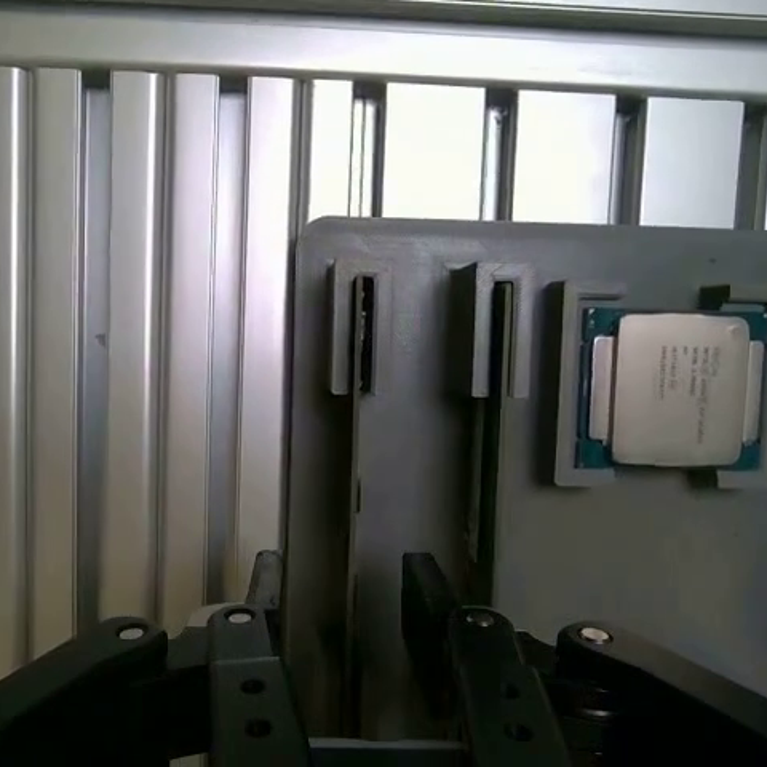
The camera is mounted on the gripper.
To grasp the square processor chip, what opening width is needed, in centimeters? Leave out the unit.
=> 5.0
